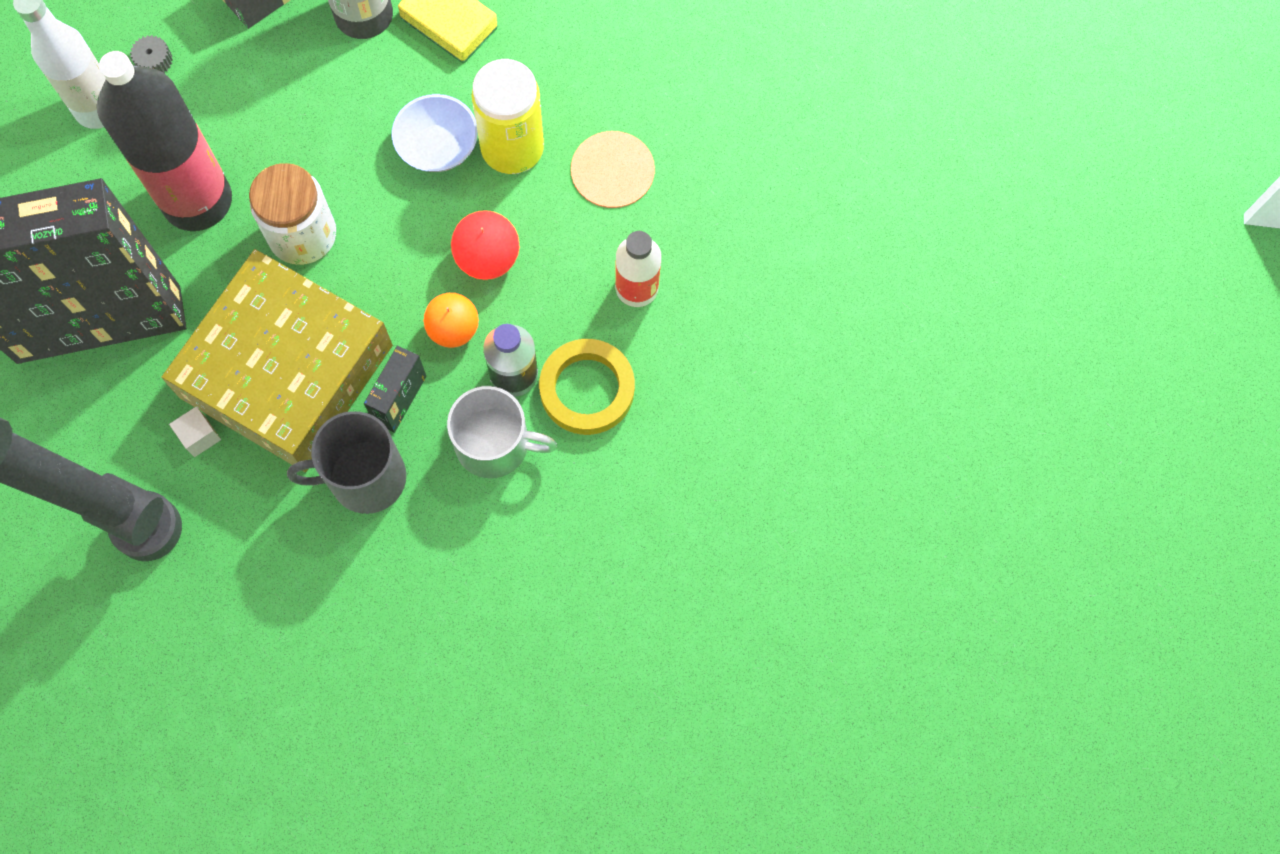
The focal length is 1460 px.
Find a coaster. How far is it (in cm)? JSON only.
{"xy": [612, 169], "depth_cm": 181.5}
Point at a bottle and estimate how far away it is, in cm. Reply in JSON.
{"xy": [64, 61], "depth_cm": 168.4}
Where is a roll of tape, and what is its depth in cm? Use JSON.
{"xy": [579, 354], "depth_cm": 172.4}
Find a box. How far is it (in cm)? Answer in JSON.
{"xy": [78, 274], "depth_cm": 155.1}
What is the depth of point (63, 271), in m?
1.537
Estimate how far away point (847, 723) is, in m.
1.625
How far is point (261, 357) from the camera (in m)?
1.656
